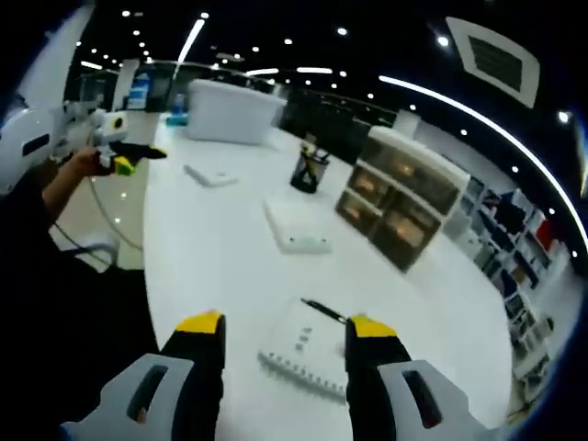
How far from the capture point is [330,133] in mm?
5022

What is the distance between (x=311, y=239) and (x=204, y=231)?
0.17 meters

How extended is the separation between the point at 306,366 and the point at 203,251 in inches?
7.20

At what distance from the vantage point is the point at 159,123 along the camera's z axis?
0.81m

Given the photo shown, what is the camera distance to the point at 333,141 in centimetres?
505.3

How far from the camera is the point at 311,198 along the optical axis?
49.7 centimetres

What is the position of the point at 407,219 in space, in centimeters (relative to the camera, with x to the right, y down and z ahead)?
(22.3, -1.5, 31.7)

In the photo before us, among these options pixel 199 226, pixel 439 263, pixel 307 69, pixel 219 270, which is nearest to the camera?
pixel 219 270

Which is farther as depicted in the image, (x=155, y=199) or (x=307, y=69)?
(x=307, y=69)

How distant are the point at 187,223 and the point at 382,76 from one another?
4490 millimetres

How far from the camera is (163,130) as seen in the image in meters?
0.69

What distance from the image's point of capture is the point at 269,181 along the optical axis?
50.5 centimetres

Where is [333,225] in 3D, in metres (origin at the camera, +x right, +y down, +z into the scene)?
(0.095, -0.003, 0.407)

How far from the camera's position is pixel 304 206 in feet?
1.35

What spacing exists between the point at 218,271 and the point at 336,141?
5564mm

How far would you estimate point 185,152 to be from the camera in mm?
508

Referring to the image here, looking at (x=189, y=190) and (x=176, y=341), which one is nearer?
(x=176, y=341)
